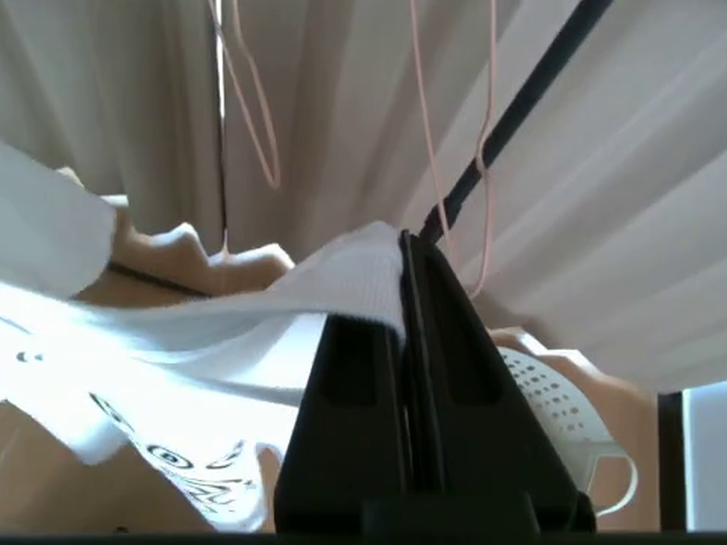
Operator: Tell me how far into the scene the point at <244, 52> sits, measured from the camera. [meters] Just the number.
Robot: 0.755
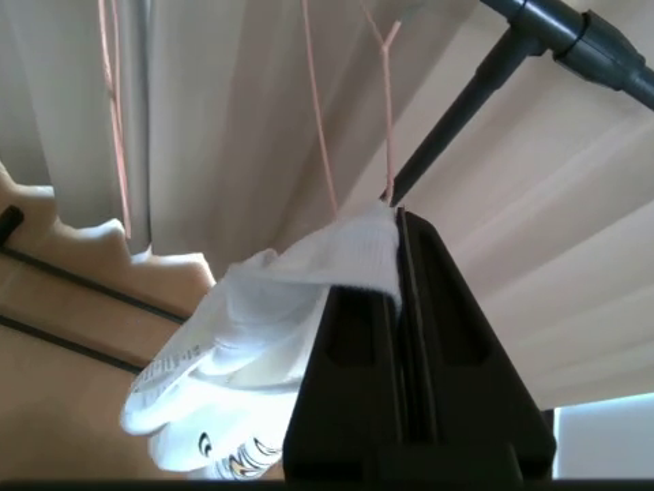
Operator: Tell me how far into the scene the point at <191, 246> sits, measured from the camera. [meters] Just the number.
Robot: 1.295
